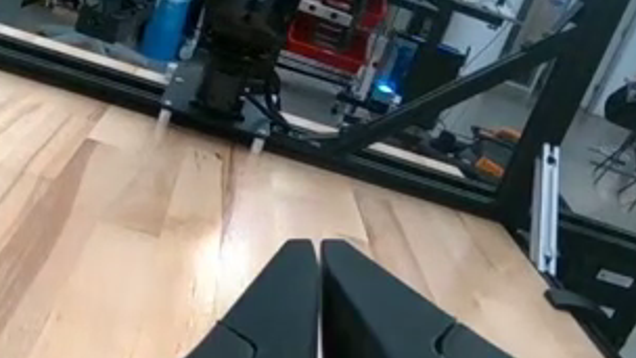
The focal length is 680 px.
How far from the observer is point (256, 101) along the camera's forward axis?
787mm

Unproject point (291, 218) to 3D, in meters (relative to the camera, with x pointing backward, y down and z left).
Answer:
(-0.629, 0.036, 0.026)

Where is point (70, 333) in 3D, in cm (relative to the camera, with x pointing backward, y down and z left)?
(-37.2, 8.7, 14.0)

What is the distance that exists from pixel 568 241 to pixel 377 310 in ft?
2.68

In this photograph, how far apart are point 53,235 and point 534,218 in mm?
535

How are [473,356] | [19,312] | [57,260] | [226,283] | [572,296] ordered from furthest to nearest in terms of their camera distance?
[572,296] → [226,283] → [57,260] → [19,312] → [473,356]

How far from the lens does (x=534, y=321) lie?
61.7 cm

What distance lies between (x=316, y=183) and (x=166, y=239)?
0.26m

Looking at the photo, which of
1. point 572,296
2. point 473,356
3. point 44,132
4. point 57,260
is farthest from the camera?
point 572,296

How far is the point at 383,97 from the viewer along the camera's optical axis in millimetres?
4677

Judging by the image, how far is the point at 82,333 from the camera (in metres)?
0.38

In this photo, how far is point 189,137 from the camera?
28.88 inches

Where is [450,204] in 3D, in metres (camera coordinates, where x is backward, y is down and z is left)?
(-0.828, 0.029, -0.156)

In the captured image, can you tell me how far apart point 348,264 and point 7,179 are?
18.62 inches

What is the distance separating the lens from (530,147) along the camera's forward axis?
0.81m

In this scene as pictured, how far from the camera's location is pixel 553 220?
76.9cm

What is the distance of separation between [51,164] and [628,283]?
695 millimetres

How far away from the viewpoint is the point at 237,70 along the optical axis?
74.3 centimetres

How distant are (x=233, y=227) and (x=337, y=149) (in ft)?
0.82

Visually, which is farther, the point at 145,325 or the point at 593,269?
the point at 593,269

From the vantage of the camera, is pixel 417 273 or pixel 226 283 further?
pixel 417 273

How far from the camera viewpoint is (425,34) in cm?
448.4
